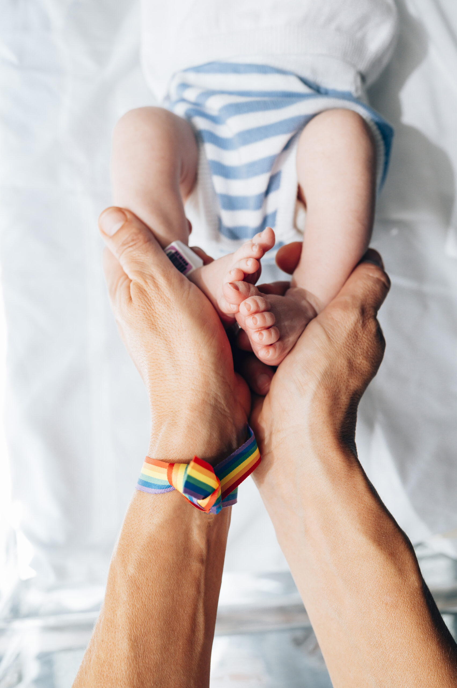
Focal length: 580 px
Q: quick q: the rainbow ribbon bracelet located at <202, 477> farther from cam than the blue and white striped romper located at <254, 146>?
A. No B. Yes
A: A.
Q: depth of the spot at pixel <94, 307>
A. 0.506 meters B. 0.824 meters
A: A.
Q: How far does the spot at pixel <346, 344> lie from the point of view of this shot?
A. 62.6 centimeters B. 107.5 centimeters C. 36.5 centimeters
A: C.
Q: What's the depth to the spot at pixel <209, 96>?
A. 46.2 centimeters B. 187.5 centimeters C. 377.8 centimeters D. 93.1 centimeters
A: A.
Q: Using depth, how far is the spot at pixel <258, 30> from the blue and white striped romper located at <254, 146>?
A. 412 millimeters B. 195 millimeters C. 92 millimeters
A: C.
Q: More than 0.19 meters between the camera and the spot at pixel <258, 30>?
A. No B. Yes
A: B.
